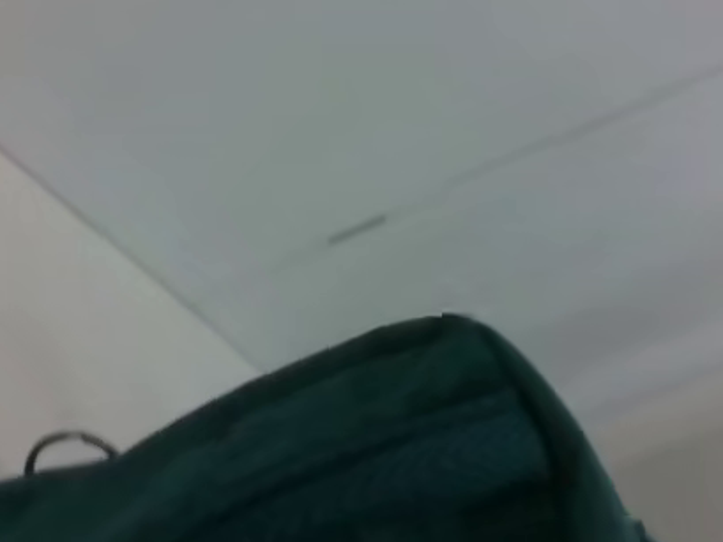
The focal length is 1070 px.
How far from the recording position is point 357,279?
752mm

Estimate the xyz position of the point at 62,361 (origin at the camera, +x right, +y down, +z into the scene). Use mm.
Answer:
(-133, 40, 476)

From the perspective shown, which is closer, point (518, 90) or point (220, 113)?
point (220, 113)

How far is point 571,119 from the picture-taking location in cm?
65.1

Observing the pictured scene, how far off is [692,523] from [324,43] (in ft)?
4.282

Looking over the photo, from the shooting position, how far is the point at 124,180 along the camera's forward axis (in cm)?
55.1

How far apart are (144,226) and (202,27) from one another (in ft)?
0.525

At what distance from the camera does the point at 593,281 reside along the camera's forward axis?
908mm

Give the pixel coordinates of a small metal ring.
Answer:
(66, 445)

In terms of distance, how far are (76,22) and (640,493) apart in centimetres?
139.0

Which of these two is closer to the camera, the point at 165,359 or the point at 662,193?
the point at 165,359

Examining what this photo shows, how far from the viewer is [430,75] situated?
0.559m

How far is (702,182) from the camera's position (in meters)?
0.798

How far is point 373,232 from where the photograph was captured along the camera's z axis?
694mm

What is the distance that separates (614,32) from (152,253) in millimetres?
284

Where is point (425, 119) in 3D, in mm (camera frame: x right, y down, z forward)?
(35, -84, 595)

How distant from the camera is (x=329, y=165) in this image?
60.4 centimetres
